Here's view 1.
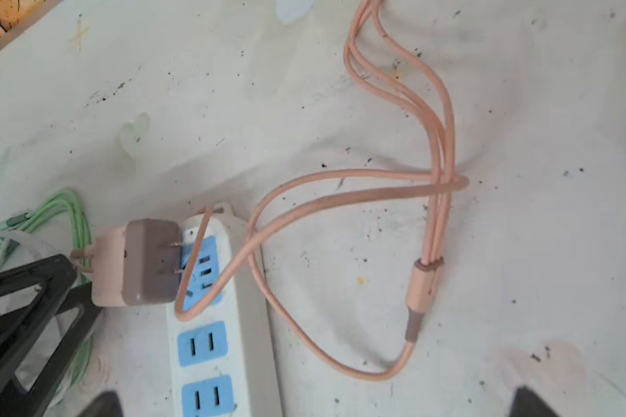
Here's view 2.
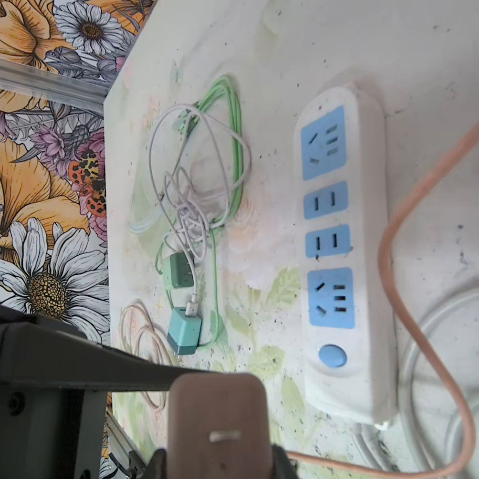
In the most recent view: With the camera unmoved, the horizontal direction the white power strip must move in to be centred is left.
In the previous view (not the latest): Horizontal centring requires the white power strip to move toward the right.
